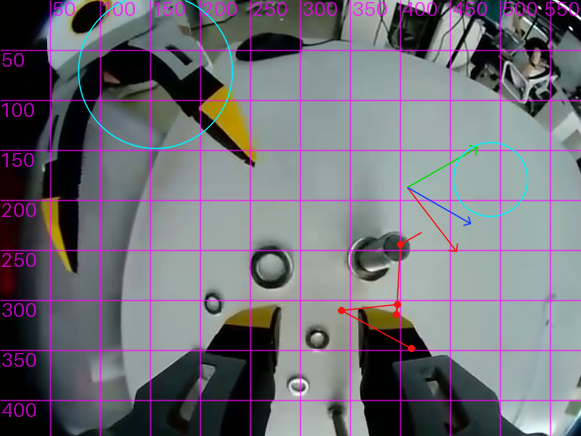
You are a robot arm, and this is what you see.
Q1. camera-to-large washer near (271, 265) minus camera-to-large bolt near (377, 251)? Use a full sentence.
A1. Behind the large bolt near (377, 251), at a greater camera distance, sits the large washer near (271, 265), by 5.4 cm.

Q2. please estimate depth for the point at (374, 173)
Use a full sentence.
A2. The photo places the point at (374, 173) at a depth of 19.0 cm.

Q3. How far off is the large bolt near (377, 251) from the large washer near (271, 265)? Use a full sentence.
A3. The distance from the large washer near (271, 265) to the large bolt near (377, 251) is 8.8 cm.

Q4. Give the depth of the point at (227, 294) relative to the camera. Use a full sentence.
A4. Seen from the camera, the point at (227, 294) lies at a depth of 16.5 cm.

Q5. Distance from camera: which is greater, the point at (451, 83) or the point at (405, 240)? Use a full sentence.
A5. Measured from the camera, the farther of the point at (451, 83) and the point at (405, 240) is the point at (451, 83).

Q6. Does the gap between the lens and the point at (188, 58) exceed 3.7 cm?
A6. yes

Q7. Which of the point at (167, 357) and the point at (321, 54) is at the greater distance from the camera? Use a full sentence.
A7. From the camera's viewpoint, the farther of the point at (167, 357) and the point at (321, 54) is the point at (321, 54).

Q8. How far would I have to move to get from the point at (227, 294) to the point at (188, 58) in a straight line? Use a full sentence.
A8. A string stretched from the point at (227, 294) to the point at (188, 58) would measure 17.6 cm.

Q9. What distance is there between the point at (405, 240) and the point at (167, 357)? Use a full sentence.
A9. The point at (405, 240) and the point at (167, 357) are 22.7 cm apart.

